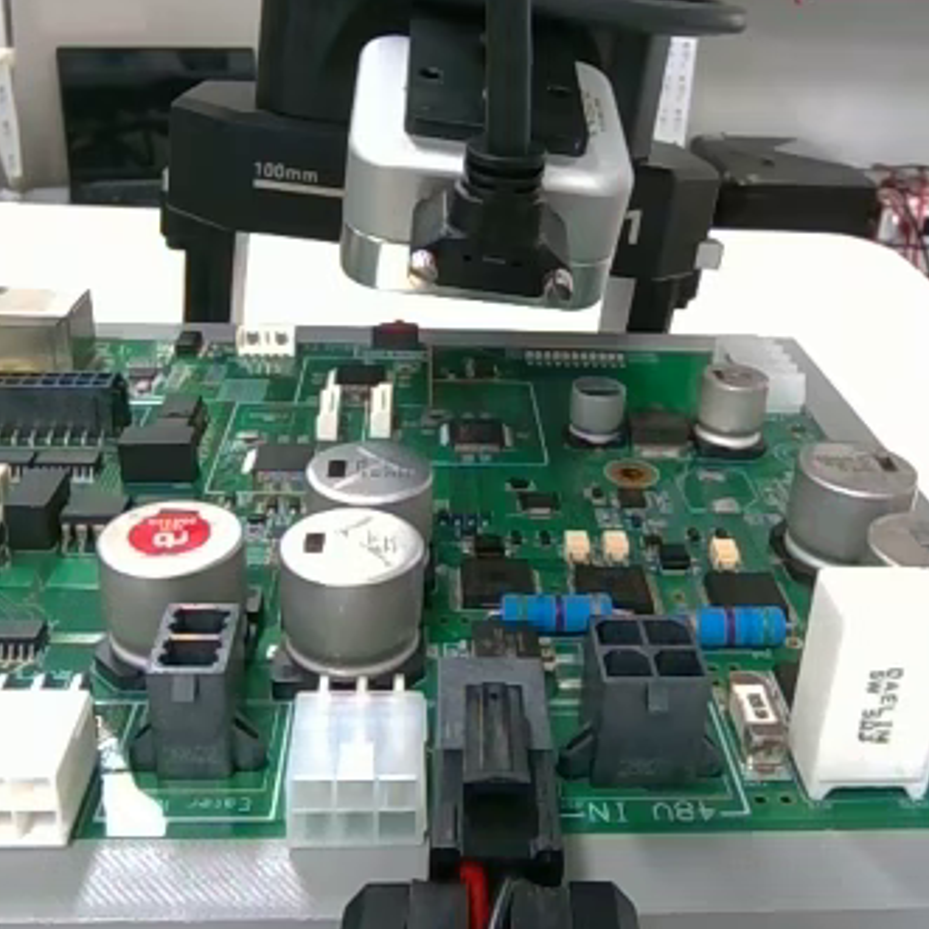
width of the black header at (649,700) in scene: 14 mm.
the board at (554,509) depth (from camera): 175 mm.
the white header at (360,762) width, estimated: 14 mm.
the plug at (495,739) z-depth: 112 mm.
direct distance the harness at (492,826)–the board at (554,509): 74 mm.
